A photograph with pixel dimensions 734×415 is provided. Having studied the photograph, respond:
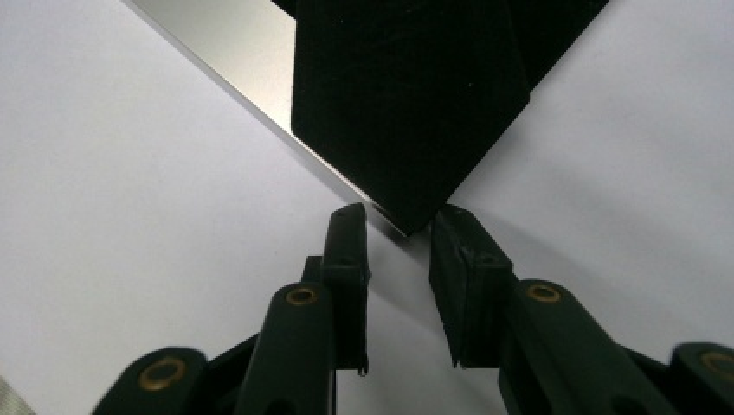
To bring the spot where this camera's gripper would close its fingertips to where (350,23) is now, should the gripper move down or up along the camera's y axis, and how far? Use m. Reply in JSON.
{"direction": "up", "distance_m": 0.046}

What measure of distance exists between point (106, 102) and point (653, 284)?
18.7 centimetres

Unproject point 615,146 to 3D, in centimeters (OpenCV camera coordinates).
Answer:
(7.2, -1.8, 10.9)

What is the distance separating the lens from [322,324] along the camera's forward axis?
0.198 feet

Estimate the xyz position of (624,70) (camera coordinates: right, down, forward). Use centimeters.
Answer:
(7.5, -4.0, 10.9)

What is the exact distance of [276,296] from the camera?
0.07m

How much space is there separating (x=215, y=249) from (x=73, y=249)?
0.06 meters

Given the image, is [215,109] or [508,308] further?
[215,109]

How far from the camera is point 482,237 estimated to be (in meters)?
0.08

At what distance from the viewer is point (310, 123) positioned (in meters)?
0.09

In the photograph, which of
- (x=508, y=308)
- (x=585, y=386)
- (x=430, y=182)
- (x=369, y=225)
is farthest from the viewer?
(x=369, y=225)

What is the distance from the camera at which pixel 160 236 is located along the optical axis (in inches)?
5.05

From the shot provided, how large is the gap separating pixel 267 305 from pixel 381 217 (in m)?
0.05

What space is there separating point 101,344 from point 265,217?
0.244 feet

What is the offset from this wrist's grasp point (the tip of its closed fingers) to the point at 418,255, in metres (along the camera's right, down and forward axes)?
(0.007, 0.008, 0.001)

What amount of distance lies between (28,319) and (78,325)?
2.1cm

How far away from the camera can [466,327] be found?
0.07 m

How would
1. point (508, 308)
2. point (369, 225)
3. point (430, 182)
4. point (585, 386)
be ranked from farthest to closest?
point (369, 225) → point (430, 182) → point (508, 308) → point (585, 386)

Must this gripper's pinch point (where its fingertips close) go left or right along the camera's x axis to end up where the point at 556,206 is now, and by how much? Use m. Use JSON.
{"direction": "right", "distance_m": 0.047}

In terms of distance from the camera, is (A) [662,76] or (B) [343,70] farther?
(A) [662,76]

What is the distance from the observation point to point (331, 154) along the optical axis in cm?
9.2

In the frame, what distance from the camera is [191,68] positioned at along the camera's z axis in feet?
0.42

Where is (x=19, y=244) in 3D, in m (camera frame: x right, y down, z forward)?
(-0.127, 0.014, 0.137)

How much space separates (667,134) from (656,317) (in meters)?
0.05

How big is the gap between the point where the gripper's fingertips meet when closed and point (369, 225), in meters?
0.009

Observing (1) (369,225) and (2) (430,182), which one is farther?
(1) (369,225)

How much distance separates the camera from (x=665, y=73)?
0.11 m
